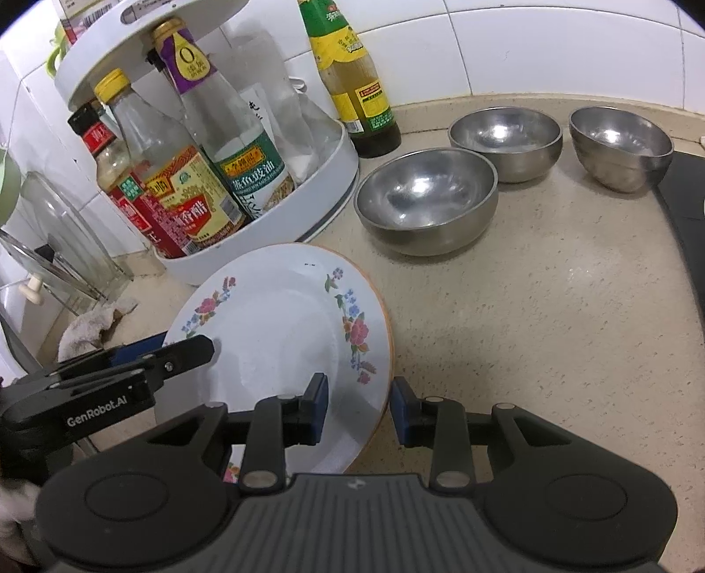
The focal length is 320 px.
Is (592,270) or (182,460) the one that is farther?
(592,270)

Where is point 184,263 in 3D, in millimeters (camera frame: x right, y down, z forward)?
(-183, -46, 316)

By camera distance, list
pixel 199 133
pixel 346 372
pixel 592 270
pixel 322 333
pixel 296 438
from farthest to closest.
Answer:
pixel 199 133, pixel 592 270, pixel 322 333, pixel 346 372, pixel 296 438

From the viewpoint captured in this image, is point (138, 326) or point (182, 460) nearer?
point (182, 460)

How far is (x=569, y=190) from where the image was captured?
25.4 cm

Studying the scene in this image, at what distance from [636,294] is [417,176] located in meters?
0.21

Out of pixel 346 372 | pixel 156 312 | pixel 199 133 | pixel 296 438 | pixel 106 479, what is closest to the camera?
pixel 106 479

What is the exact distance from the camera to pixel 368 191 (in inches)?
10.76

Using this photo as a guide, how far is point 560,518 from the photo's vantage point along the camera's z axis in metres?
0.04

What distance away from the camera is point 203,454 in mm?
63

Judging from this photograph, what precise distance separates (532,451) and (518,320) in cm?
15.8

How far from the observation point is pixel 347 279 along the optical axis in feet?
0.58

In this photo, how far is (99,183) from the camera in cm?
25.0

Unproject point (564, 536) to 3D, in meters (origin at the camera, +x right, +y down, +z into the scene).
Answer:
(0.035, 0.038, 0.036)

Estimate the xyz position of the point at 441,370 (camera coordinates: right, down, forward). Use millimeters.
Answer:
(55, 41, 203)

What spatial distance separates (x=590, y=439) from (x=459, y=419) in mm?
127

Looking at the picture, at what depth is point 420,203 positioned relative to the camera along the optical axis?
0.27m

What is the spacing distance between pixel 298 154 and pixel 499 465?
37.5 cm

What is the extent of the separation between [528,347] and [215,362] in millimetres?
204

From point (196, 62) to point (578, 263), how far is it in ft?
1.17

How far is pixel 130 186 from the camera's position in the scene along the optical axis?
0.848ft

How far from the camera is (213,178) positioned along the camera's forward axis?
0.914 ft

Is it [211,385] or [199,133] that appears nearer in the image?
[211,385]
